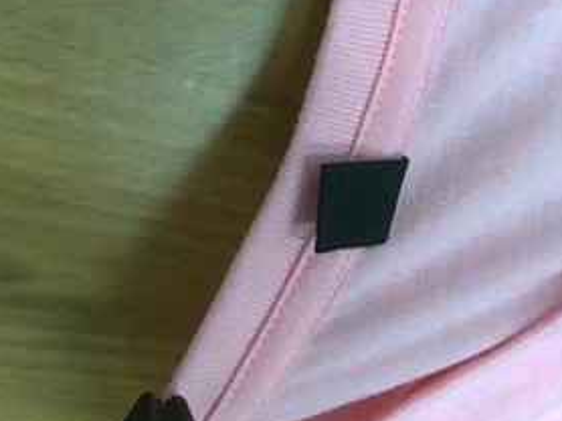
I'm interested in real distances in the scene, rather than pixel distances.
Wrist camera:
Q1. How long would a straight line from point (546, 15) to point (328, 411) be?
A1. 9.8 centimeters

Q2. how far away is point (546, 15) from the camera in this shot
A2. 15.6 centimeters

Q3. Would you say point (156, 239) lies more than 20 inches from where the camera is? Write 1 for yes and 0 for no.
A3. 0

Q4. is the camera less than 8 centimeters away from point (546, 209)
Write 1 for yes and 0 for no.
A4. 0

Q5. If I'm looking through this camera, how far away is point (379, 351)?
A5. 18.4 centimeters

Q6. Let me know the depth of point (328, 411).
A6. 19.1 centimeters

